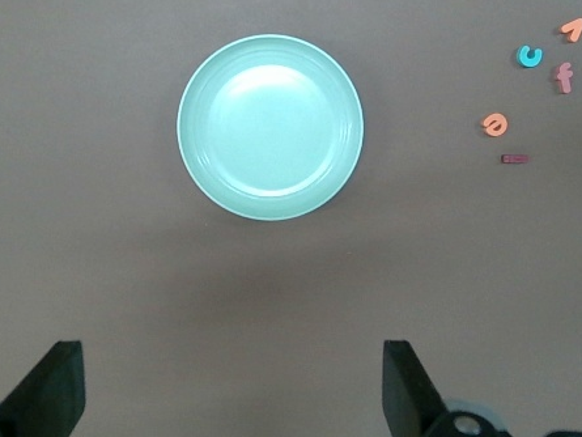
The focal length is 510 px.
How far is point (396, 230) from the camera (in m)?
0.58
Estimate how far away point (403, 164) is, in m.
0.57
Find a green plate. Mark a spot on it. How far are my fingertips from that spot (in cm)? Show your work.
Where the fingertips would meet: pixel (235, 351), depth: about 16.4 cm
Green plate: pixel (270, 109), depth: about 55.6 cm
Ahead = object depth - fingertip depth = 55.6 - 16.4 = 39.2 cm
Right of the fingertips: about 1.4 cm
Down from the fingertips: about -11.8 cm
Distance = sqrt(ahead^2 + right^2 + down^2) = sqrt(39.2^2 + 1.4^2 + (-11.8)^2) = 41.0 cm
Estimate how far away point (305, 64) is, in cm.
54.5
